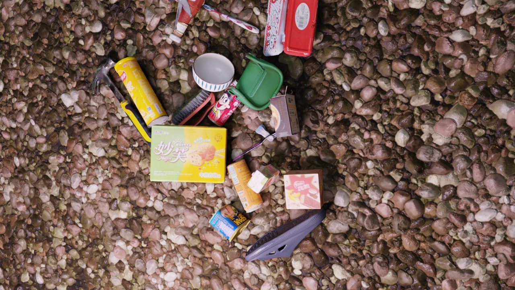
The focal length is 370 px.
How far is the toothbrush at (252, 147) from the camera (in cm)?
105.1
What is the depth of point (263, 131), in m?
1.03
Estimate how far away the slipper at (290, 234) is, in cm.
101.1
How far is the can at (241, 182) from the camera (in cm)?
105.8
